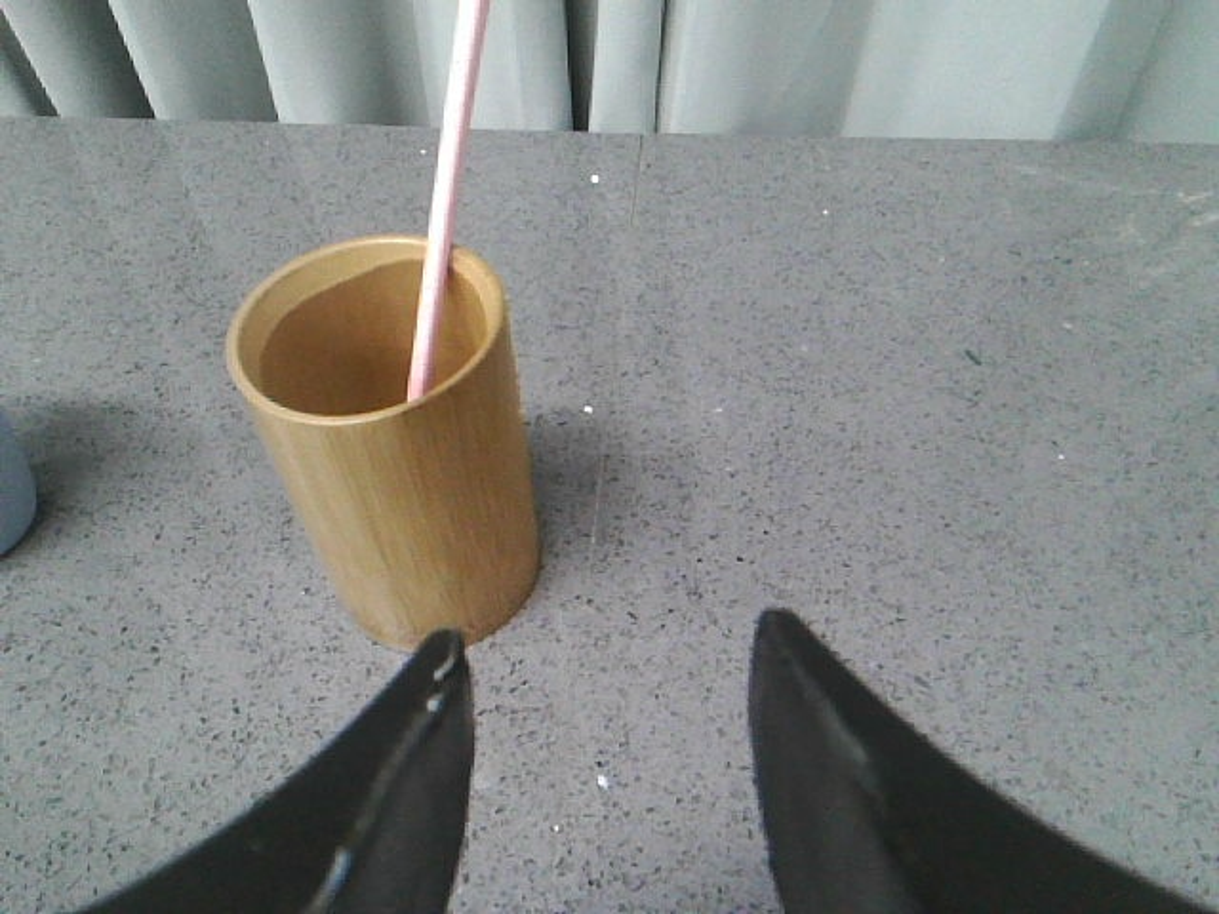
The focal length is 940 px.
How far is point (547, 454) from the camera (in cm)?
40.8
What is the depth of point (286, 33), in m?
0.56
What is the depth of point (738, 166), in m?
0.55
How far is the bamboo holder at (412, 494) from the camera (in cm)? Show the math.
Physical size ≈ 7.3 cm
Edge pixels: (272, 462), (522, 423)
Apparent size = √((522 − 272)² + (462 − 423)²) = 253 px
Distance from the camera = focal length × physical size / apparent size = 940 × 7.3 / 253 = 27.1 cm
